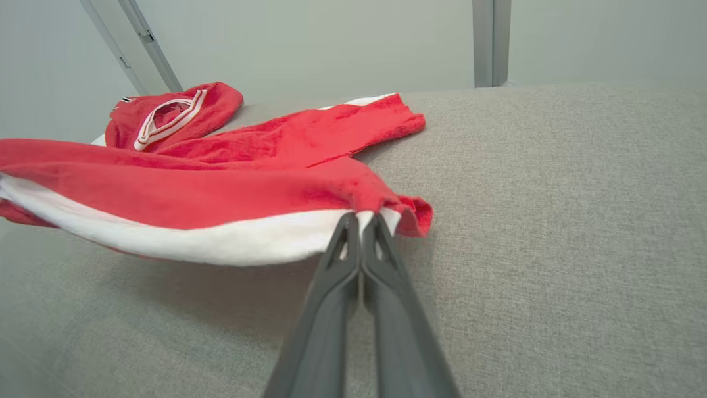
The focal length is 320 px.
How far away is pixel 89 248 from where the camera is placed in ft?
1.09

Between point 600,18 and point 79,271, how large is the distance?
32.51 inches

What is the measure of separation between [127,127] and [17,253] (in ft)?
0.72

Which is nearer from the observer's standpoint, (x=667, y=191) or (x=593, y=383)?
(x=593, y=383)

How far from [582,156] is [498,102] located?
132 mm

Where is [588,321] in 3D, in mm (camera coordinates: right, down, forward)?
(119, 62, 161)

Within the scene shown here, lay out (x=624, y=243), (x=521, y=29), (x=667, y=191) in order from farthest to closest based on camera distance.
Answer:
(x=521, y=29) > (x=667, y=191) > (x=624, y=243)

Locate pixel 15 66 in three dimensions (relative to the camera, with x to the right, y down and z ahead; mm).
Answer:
(-770, -301, 684)

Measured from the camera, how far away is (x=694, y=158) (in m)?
0.22

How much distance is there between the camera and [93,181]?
0.18 m

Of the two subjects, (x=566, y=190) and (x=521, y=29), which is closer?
(x=566, y=190)

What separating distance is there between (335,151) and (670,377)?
264mm

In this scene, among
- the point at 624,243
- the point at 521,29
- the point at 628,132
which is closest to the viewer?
the point at 624,243

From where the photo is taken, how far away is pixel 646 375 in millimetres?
139

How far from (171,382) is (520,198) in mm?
268

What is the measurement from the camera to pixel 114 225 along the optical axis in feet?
0.52

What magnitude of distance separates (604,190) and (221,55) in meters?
0.95

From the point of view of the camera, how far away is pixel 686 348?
0.464ft

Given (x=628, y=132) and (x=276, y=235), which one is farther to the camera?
(x=628, y=132)

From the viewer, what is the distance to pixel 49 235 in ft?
1.24

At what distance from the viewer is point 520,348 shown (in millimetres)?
160

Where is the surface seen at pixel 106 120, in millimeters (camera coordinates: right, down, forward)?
(-687, -220, 874)

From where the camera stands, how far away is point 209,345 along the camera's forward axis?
214 mm
